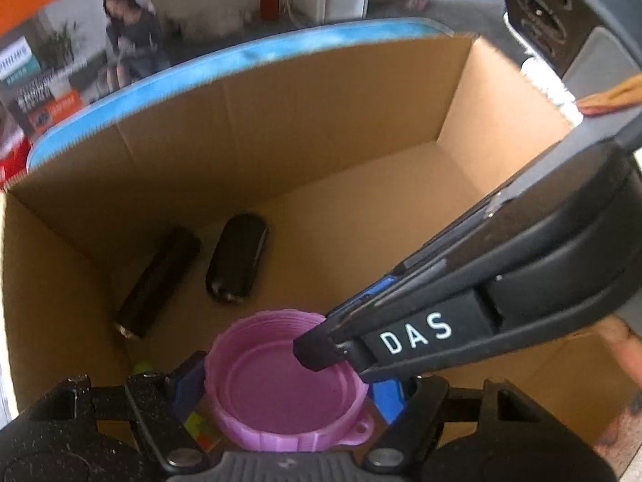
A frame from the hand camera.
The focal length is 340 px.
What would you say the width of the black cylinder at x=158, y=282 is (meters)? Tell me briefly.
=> The width of the black cylinder at x=158, y=282 is 0.026 m.
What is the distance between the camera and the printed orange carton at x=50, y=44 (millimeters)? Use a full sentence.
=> From where the picture was taken, the printed orange carton at x=50, y=44 is about 531 mm away.
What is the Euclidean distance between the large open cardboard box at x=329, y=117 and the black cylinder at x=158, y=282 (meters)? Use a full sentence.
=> Measured point to point, the large open cardboard box at x=329, y=117 and the black cylinder at x=158, y=282 are 0.161 m apart.
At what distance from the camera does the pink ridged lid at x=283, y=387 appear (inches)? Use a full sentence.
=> The pink ridged lid at x=283, y=387 is at a depth of 5.5 in.
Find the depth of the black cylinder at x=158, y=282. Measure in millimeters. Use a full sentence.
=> The black cylinder at x=158, y=282 lies at roughly 215 mm from the camera.
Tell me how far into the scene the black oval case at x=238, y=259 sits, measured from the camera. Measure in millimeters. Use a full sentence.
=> The black oval case at x=238, y=259 lies at roughly 222 mm from the camera.
